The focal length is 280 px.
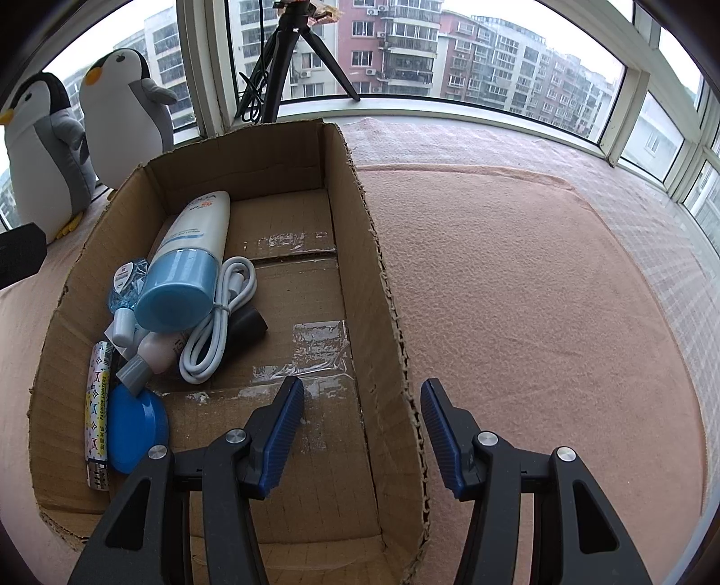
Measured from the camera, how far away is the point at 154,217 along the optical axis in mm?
178

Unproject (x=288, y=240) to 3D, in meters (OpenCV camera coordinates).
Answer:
(-0.050, -0.049, 0.182)

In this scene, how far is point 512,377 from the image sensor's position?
0.139 meters

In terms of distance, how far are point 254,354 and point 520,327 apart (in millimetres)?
157

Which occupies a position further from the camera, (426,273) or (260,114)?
(260,114)

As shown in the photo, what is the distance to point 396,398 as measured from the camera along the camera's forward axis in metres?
0.085

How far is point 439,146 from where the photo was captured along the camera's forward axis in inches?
11.28

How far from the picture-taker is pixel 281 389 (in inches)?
4.36

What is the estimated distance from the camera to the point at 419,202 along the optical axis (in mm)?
215

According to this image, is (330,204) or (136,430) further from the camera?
(330,204)

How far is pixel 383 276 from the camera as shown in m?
0.097

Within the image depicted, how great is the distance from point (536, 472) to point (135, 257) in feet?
0.843

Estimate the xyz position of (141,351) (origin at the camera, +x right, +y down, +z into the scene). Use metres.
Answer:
(-0.108, 0.019, 0.106)

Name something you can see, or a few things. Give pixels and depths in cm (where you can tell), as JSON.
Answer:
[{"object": "peach blanket", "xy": [518, 293], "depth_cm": 16.9}, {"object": "cardboard box", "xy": [383, 289], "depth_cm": 9.4}, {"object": "white cable", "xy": [216, 324]}]

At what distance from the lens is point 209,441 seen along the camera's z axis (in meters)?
0.113

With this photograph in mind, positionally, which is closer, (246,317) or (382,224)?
(246,317)

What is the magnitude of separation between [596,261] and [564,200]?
0.099 m

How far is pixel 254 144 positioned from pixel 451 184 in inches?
6.93
